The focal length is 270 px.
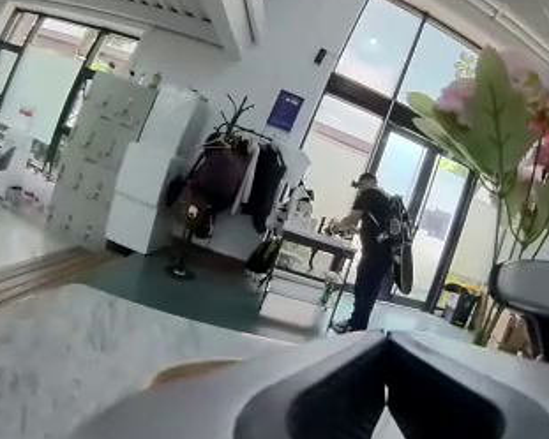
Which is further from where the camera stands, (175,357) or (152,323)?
(152,323)

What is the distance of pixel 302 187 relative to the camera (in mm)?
3009

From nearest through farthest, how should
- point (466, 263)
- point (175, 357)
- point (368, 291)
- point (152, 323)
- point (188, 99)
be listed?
point (175, 357) < point (152, 323) < point (368, 291) < point (188, 99) < point (466, 263)

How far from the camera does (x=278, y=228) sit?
2872 mm

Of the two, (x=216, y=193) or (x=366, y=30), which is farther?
(x=366, y=30)

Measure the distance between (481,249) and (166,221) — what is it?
4.419 metres

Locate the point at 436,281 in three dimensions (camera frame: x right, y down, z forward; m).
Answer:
(2.350, 0.998, 3.441)

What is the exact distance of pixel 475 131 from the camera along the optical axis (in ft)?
0.367

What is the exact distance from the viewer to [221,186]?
2.459 m

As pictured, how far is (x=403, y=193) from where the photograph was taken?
132.90 inches

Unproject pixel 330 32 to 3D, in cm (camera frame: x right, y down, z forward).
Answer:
(56.1, -243.7, 299.1)

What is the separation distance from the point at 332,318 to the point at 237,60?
312.2cm

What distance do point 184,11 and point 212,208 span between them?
2.569 meters

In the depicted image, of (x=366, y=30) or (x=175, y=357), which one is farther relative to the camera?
(x=366, y=30)

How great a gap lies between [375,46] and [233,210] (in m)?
2.960

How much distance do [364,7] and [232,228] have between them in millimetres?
3581

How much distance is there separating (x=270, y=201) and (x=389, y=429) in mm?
2603

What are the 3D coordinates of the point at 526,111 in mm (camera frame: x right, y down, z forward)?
(128, -59, 90)

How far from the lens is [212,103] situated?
314.6 centimetres

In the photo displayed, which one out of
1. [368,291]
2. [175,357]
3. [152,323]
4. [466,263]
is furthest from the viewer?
[466,263]

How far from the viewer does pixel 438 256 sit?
11.268 feet

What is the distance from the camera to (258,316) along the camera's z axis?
7.766 ft

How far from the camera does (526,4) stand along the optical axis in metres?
2.162
